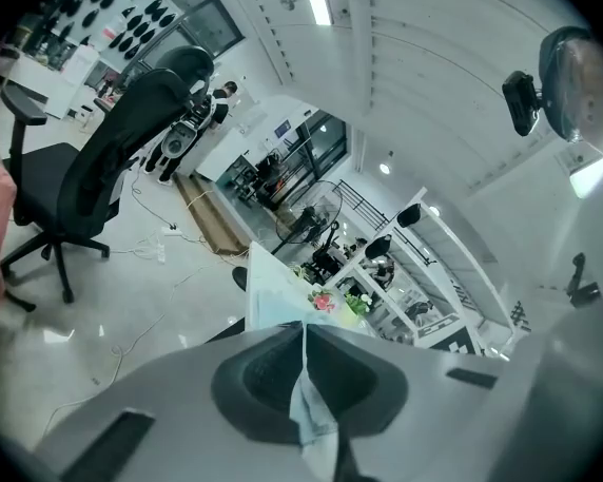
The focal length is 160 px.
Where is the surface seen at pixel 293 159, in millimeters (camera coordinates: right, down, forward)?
(-259, -2658, 4910)

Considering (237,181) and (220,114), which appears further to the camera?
(237,181)

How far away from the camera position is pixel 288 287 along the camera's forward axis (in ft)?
1.858

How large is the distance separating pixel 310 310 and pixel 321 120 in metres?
5.698

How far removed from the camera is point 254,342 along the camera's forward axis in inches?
2.88

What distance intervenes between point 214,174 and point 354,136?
5.521 metres

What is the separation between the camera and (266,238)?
8.952 ft

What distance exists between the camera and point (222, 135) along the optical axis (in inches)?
89.56

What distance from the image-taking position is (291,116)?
10.861 ft

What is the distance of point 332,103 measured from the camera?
219.0 centimetres

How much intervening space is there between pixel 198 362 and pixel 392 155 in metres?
6.601

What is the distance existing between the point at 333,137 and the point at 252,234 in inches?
213.28

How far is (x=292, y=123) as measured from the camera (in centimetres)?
351.2

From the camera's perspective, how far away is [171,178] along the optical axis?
78.40 inches

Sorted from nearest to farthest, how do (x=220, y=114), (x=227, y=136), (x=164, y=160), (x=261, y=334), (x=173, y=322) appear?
(x=261, y=334), (x=173, y=322), (x=220, y=114), (x=164, y=160), (x=227, y=136)

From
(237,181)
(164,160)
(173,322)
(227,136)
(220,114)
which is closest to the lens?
(173,322)

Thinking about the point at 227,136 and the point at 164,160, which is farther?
the point at 227,136

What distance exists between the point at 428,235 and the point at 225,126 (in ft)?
10.921

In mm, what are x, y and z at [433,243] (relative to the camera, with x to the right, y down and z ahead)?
(1530, 11, 1531)

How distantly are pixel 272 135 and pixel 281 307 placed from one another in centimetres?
408.5

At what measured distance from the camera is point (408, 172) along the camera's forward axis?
15.683 ft

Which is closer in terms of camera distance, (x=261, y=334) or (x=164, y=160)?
(x=261, y=334)

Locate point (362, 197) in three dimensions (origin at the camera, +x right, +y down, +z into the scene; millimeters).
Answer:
(2629, -1900, 6587)
